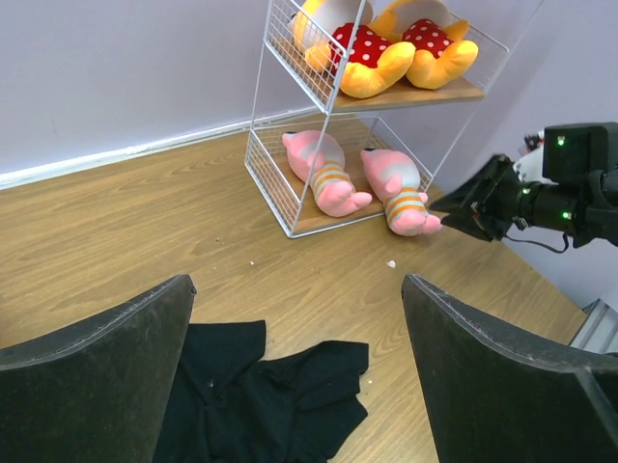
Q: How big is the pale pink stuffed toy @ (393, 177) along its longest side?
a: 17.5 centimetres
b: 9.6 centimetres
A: a
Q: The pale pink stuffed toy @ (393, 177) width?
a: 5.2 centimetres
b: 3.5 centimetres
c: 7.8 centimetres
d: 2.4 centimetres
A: c
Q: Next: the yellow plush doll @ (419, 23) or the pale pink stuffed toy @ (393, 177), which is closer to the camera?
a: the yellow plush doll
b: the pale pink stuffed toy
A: a
